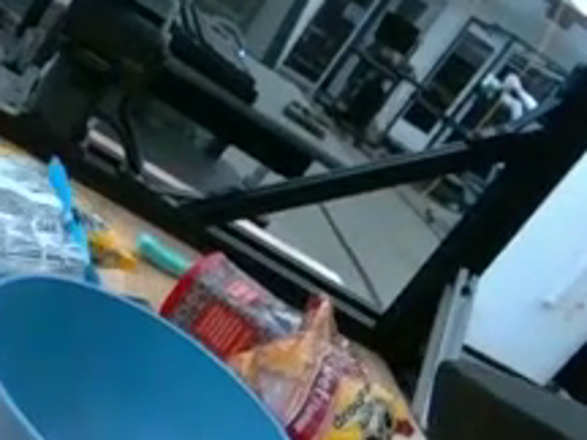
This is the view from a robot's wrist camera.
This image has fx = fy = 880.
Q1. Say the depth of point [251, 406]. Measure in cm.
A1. 39.0 cm

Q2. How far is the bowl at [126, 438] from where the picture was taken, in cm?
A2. 39.0 cm

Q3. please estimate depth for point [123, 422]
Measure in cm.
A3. 39.2 cm

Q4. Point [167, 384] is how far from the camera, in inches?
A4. 15.7 in

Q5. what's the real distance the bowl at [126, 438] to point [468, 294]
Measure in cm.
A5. 48.8 cm

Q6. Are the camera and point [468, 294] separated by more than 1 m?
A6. no

